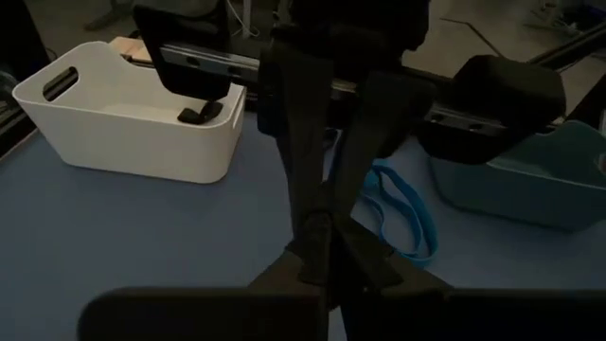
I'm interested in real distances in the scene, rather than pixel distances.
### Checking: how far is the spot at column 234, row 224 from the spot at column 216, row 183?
Best guess: 2.4 inches.

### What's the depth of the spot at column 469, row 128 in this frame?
Roughly 6.1 inches from the viewpoint.

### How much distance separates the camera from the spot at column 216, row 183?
13.3 inches or so.

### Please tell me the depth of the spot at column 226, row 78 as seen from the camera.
It's about 6.0 inches away.

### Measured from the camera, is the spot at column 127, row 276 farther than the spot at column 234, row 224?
no

